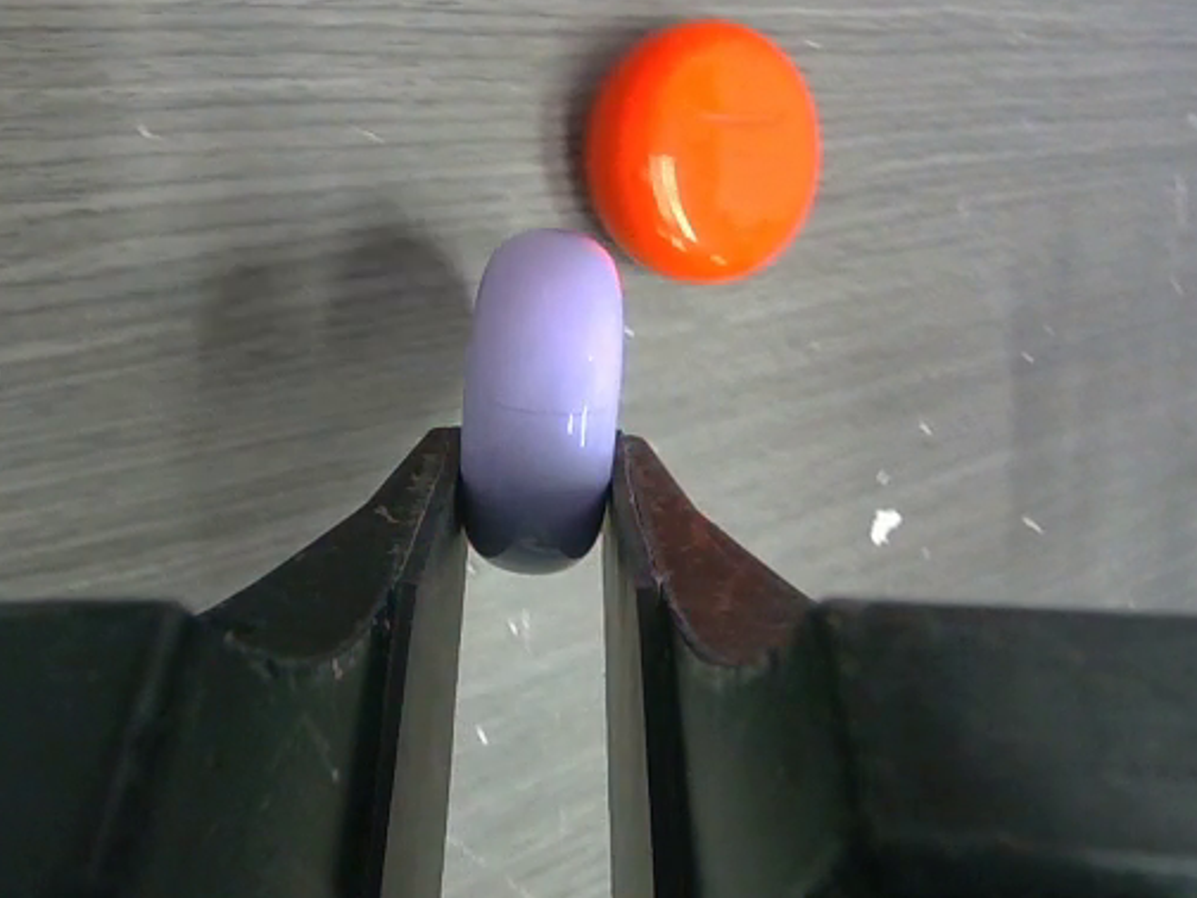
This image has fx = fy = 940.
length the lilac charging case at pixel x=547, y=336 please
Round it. ~0.05 metres
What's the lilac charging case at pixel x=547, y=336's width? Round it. ~0.02 metres
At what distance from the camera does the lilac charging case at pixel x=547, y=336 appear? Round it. ~0.12 metres
